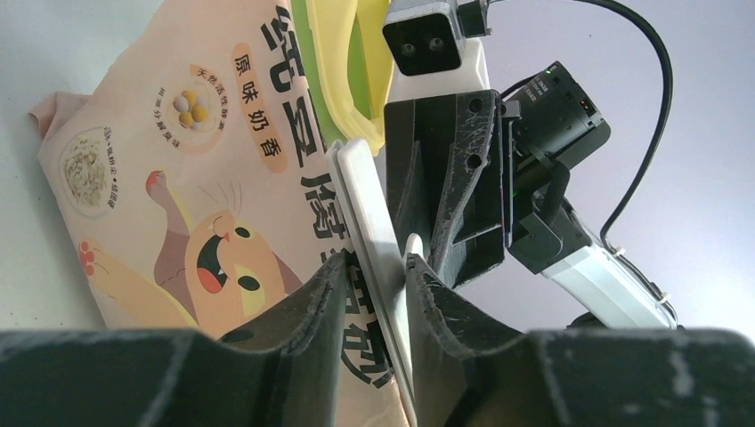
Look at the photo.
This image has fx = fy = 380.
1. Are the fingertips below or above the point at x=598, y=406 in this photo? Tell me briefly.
The fingertips appear above the point at x=598, y=406 in the photo.
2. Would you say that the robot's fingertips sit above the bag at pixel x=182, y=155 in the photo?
No.
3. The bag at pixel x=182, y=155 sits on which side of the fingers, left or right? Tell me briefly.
Going by the photo, left.
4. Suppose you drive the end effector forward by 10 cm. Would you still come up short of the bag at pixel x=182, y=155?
no
